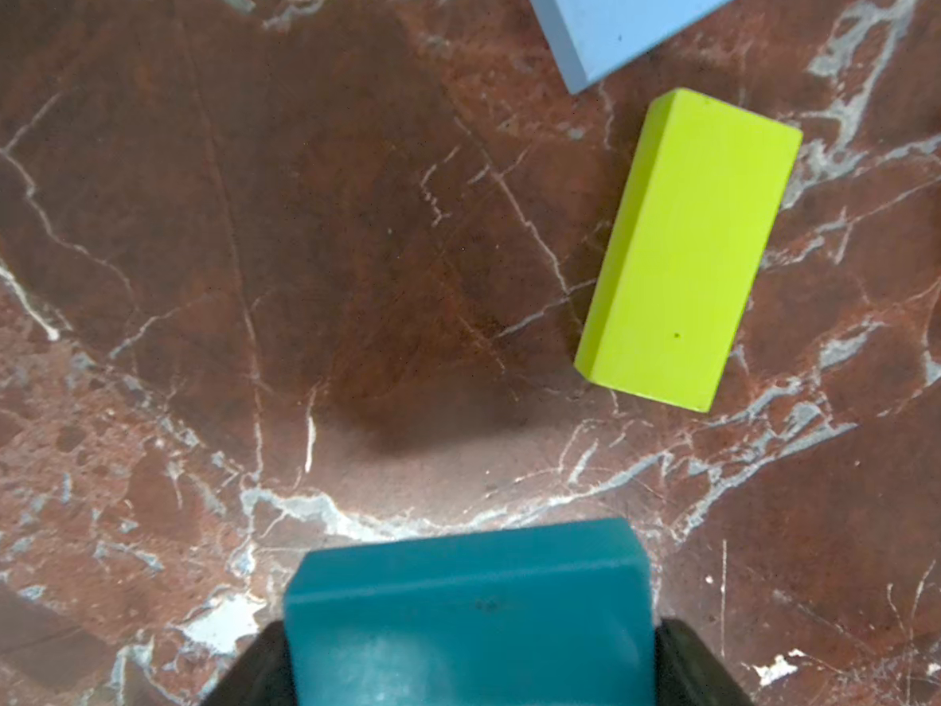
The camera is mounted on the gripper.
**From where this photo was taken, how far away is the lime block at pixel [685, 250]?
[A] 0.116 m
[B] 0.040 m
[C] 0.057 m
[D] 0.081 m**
A

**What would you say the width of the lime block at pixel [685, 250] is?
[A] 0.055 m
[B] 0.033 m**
B

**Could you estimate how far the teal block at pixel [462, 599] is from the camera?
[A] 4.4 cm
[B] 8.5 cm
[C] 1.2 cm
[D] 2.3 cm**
B

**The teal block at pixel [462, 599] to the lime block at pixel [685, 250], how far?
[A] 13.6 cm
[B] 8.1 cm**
B

